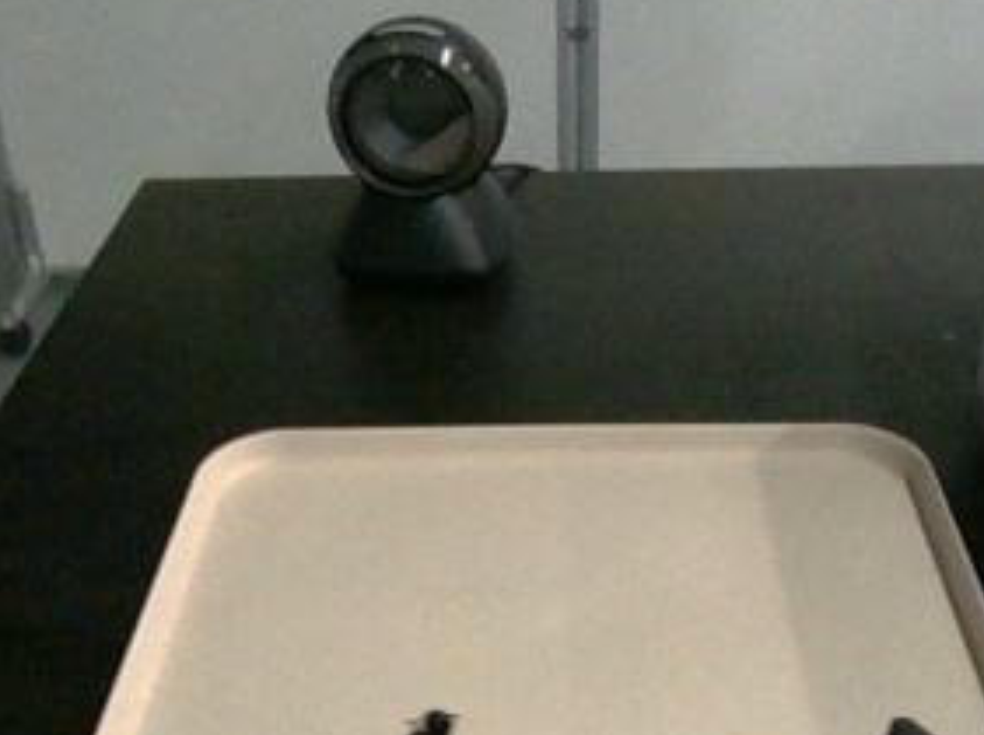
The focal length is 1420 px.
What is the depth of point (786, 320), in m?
0.706
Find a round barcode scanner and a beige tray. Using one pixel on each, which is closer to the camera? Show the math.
Round barcode scanner: pixel (418, 99), depth ~ 71.0 cm
Beige tray: pixel (677, 624), depth ~ 51.2 cm
Depths: 51.2 < 71.0
Closer: beige tray
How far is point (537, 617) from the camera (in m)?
0.519
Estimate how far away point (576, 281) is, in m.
0.751
